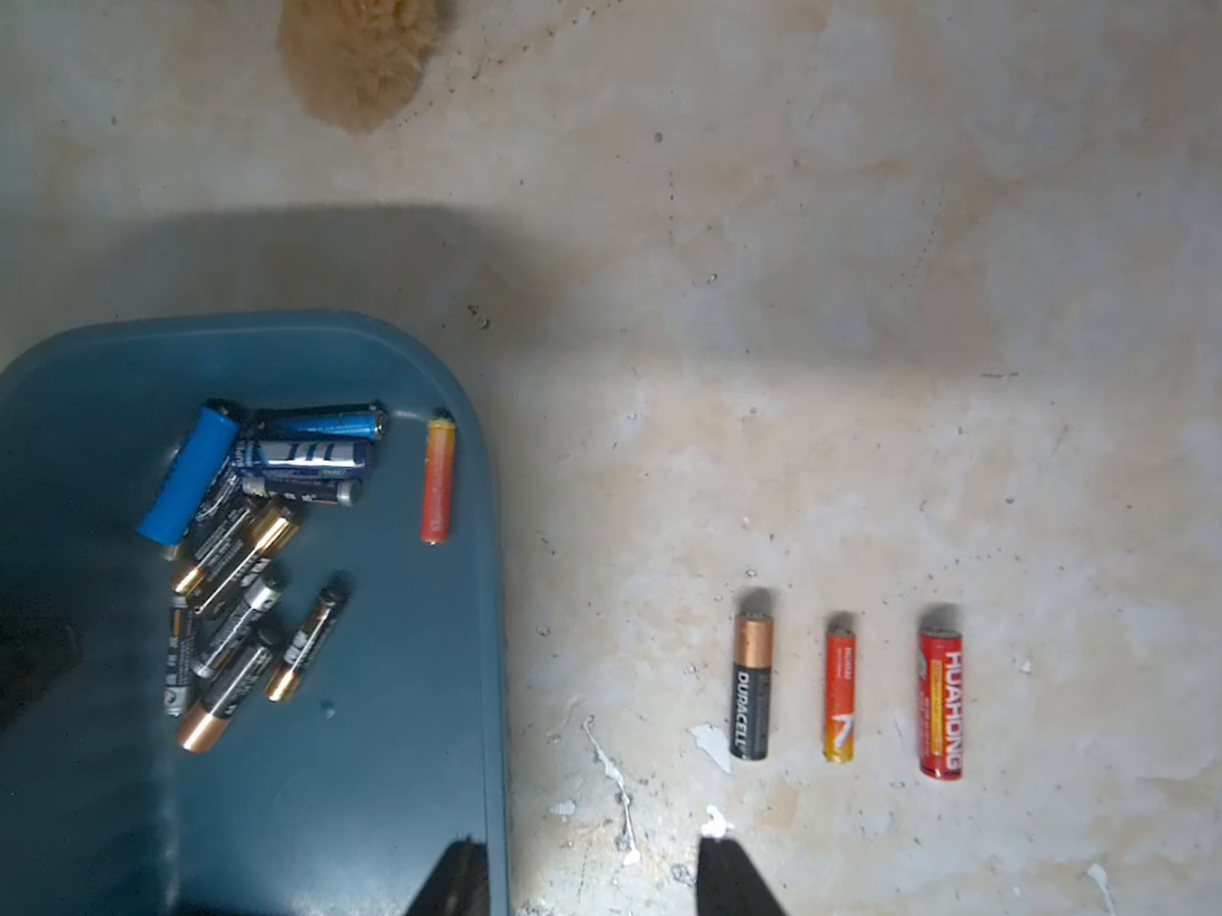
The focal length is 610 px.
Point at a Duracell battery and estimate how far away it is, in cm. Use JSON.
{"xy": [205, 720], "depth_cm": 24.0}
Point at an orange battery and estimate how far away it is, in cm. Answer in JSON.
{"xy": [839, 641], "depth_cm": 21.5}
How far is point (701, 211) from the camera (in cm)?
22.0
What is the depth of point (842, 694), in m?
0.215
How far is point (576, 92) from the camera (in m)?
0.222
